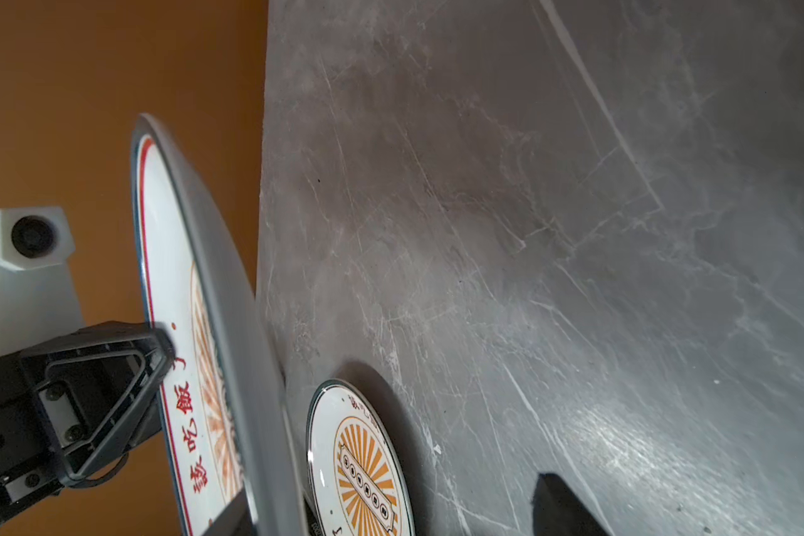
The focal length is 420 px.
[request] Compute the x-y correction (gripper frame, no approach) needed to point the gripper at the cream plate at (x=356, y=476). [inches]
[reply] Left 1.5 in and down 9.8 in
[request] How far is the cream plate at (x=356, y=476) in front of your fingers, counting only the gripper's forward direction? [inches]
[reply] 7.6 in
